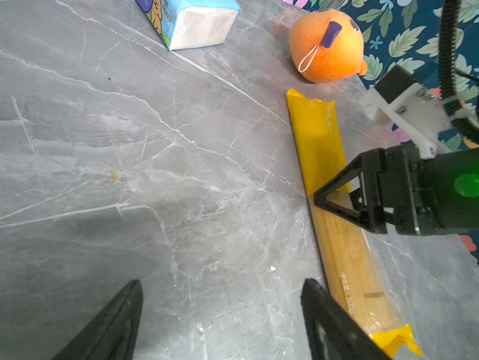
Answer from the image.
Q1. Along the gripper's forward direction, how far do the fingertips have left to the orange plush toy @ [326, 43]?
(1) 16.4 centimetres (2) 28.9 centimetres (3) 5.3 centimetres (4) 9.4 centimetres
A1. (2) 28.9 centimetres

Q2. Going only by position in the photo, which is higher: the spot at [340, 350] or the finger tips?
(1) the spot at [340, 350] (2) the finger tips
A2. (2) the finger tips

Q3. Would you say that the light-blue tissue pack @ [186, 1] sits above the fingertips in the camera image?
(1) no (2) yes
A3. (2) yes

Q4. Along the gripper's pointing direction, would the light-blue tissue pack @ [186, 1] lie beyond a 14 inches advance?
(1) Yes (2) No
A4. (2) No

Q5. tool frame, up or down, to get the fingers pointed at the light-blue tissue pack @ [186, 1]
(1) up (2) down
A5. (1) up

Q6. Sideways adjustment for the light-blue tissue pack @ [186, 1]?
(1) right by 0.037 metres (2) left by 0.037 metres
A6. (2) left by 0.037 metres

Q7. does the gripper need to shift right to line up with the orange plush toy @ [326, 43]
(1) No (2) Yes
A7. (2) Yes

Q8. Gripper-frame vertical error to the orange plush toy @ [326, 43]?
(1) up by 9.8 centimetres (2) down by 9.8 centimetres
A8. (1) up by 9.8 centimetres

